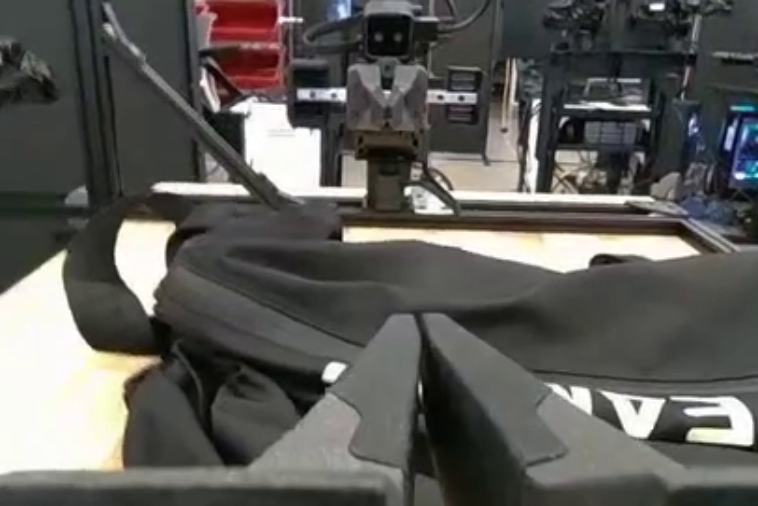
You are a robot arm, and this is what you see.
how far sideways is the black strap seen at x=112, y=320 from the tool tip
Use a full sentence.

The off-center distance of the black strap seen at x=112, y=320 from the gripper centerline is 17.6 centimeters to the left.

After a 60 centimeters push forward along its pointing axis, is the end effector still shy of the black strap seen at x=112, y=320?

no

